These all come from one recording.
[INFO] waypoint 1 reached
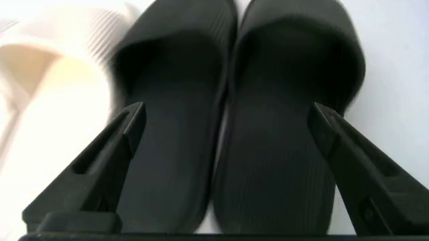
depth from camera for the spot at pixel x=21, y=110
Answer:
Approximately 238 millimeters.
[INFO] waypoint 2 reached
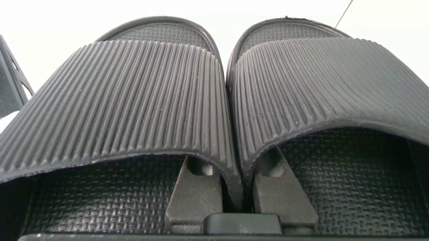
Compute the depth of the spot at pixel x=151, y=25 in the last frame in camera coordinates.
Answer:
The depth is 139 millimeters.
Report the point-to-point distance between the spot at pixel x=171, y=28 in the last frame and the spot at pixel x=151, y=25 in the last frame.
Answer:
13 millimeters
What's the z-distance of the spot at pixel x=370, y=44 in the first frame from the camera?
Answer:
219 millimeters.
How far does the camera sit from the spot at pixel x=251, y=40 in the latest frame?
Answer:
130 millimeters.
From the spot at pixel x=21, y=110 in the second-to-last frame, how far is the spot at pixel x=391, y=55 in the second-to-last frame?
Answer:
It's about 390 millimeters.
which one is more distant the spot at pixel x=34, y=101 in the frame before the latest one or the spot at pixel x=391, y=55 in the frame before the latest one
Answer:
Looks like the spot at pixel x=34, y=101 in the frame before the latest one.
